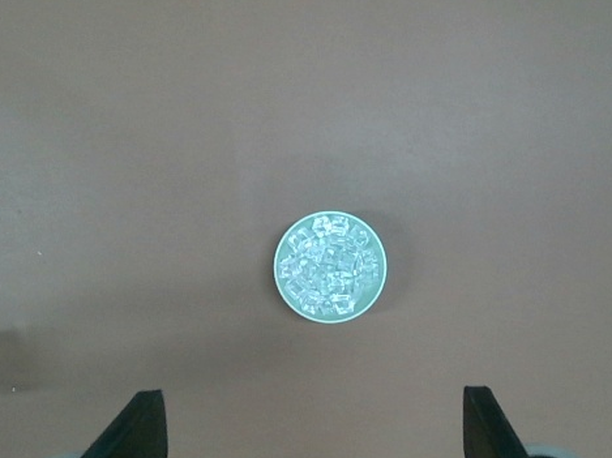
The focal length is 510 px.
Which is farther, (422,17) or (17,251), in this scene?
(17,251)

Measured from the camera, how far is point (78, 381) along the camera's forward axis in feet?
2.235

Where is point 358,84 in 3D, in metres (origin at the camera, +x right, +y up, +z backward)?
(0.067, 0.185, -0.638)

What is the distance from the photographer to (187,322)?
669mm

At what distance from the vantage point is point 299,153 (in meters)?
0.648

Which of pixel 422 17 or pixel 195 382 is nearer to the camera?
pixel 422 17

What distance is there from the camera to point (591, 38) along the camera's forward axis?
2.026 feet

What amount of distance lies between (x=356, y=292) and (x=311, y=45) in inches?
12.53

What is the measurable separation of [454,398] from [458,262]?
0.180 m

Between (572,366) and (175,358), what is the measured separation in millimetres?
522

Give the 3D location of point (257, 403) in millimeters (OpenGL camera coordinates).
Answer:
(-62, -228, -671)

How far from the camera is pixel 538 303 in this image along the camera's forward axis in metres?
0.643

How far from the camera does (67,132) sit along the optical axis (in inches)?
26.05

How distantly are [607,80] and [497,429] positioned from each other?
0.656 meters

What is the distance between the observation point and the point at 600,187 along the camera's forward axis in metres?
0.629

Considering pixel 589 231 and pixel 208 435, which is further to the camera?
pixel 208 435

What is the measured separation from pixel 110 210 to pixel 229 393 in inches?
11.04

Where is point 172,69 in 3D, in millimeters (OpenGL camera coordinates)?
(-168, 202, -649)

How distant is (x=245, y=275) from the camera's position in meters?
0.661

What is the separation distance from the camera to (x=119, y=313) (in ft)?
2.207

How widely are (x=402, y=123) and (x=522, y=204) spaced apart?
0.620 ft
